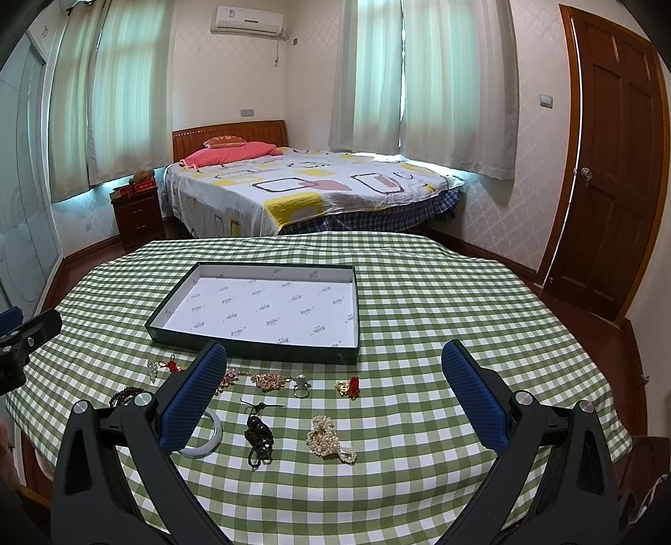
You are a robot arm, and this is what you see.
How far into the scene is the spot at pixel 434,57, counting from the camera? 1280 mm
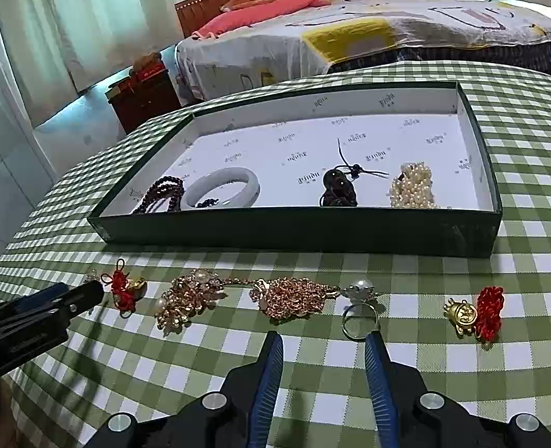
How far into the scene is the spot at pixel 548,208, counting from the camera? 161 mm
